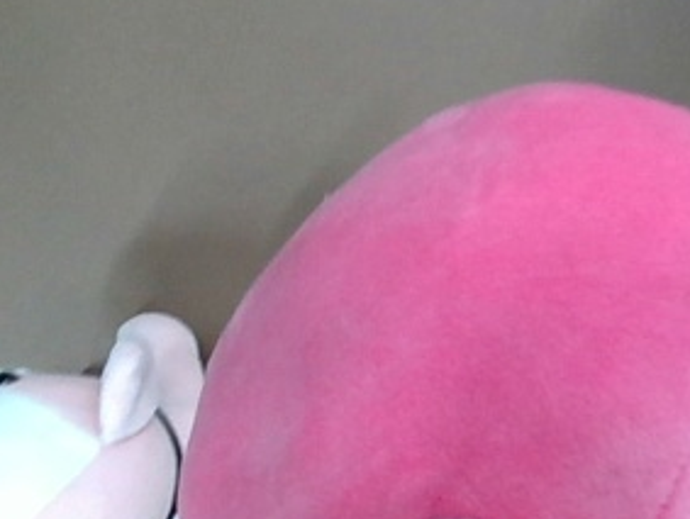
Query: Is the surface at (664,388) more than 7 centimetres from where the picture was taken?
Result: Yes
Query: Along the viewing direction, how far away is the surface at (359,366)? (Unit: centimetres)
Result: Estimated at 18.1 centimetres.
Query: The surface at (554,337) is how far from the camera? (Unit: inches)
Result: The depth is 6.6 inches.
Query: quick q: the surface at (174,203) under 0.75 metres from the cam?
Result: Yes
